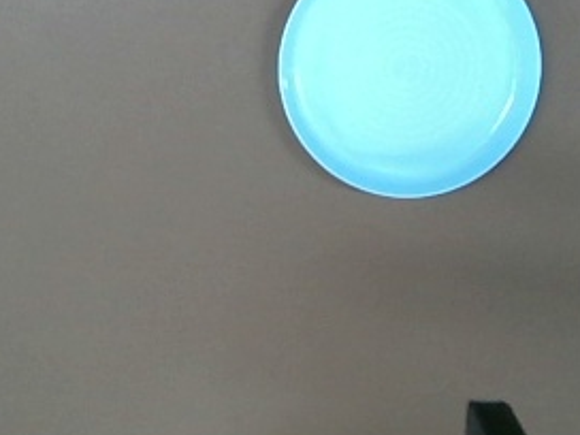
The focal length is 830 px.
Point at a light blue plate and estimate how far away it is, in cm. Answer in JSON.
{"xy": [410, 45], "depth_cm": 59.9}
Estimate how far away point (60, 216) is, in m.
0.638
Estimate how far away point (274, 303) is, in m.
0.637
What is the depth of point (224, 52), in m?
0.616
